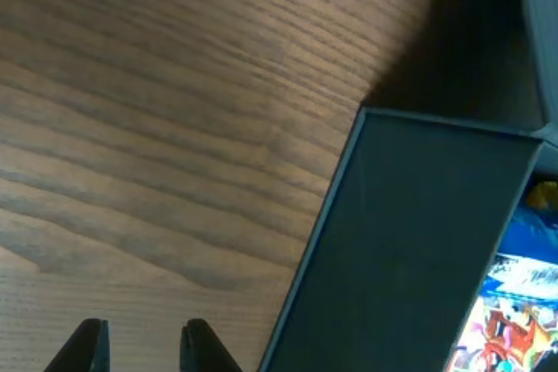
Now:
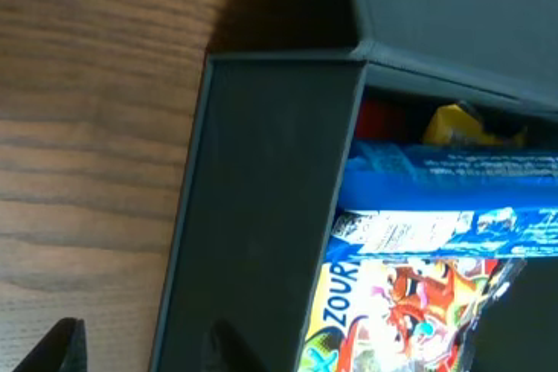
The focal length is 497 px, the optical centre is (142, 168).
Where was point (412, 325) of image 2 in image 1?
[496, 362]
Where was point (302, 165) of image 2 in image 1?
[467, 212]
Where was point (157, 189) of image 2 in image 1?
[300, 212]
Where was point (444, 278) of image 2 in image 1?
[527, 326]
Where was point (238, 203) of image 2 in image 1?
[387, 235]
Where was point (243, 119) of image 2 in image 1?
[399, 166]
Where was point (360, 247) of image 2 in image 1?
[499, 285]
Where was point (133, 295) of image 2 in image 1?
[262, 300]
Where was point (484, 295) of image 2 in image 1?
[551, 346]
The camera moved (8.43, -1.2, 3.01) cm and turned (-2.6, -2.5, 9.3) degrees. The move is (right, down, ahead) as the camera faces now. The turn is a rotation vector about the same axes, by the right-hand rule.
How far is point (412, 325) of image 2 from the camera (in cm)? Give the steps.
Match in image 1: (496, 362)
Lens distortion: too large to triangulate
Estimated depth ~ 20.7 cm
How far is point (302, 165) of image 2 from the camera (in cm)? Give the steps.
Match in image 1: (467, 212)
Lens distortion: small
Without the rotation = (467, 212) rotated by (2.6, 2.5, -9.3) degrees = (500, 134)
Parallax in x = 500 - 302 = 198 px
Pixels from centre = 500 - 142 = 358 px
Depth = (focal length * move right - pixels from centre * move ahead) / parallax = (497 * 8.43 - 358 * 3.01) / 198 = (4189.71 - 1077.58) / 198 = 3112.13 / 198 = 15.7 cm
